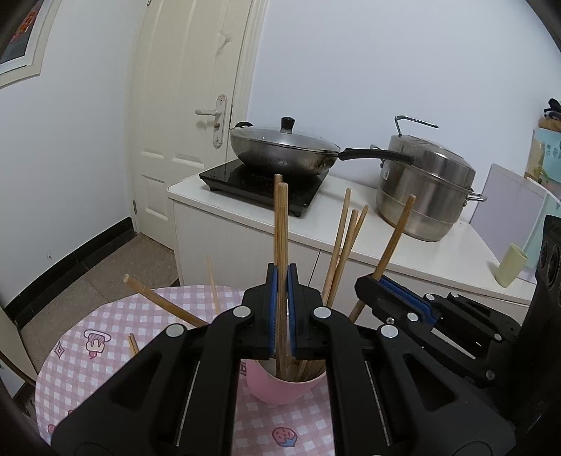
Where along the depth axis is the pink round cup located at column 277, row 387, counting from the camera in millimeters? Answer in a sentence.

The picture puts the pink round cup located at column 277, row 387 at a depth of 147 mm.

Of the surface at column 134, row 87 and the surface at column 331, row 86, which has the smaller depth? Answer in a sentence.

Between the surface at column 134, row 87 and the surface at column 331, row 86, the lens is nearest to the surface at column 331, row 86.

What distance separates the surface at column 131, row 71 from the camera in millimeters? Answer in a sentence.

Looking through the camera, the surface at column 131, row 71 is about 899 mm away.

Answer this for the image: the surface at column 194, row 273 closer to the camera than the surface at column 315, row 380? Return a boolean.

False

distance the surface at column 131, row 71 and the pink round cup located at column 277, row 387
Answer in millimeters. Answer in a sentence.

The Euclidean distance from the surface at column 131, row 71 to the pink round cup located at column 277, row 387 measures 1640 mm.

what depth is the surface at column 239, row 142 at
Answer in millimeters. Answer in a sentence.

The range from the camera to the surface at column 239, row 142 is 511 mm.

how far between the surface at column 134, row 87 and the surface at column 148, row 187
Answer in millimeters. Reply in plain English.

Straight-line distance, the surface at column 134, row 87 to the surface at column 148, row 187: 684 mm.

